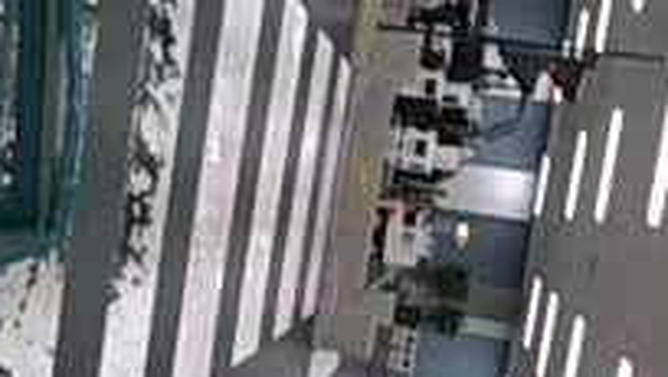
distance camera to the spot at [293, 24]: 4320mm
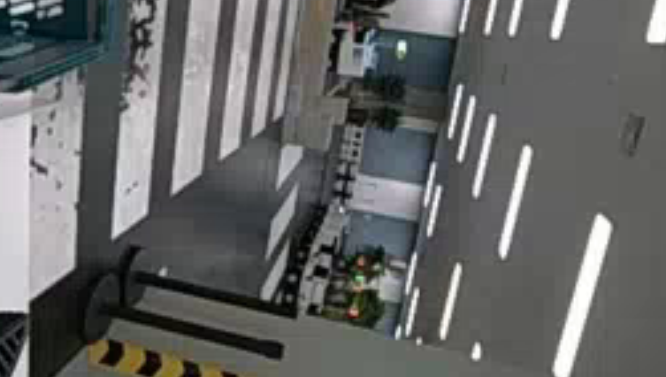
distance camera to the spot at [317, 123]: 6773mm
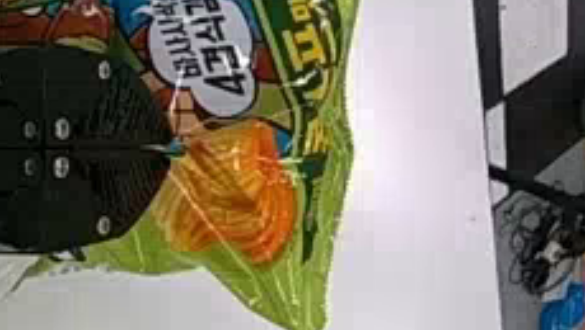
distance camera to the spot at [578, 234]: 2473mm
